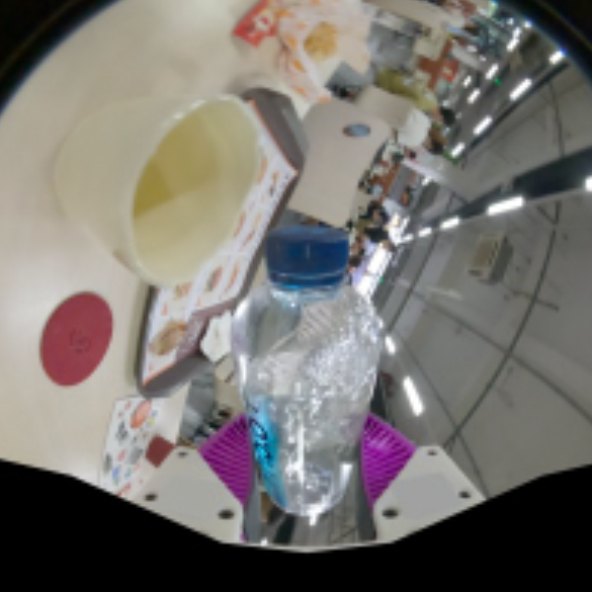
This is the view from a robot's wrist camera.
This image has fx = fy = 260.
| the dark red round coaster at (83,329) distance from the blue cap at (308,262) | 21.0 centimeters |
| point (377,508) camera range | 5.7 centimeters |
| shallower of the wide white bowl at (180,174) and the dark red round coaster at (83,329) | the wide white bowl |
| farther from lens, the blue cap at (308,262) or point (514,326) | point (514,326) |
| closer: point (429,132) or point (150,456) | point (150,456) |
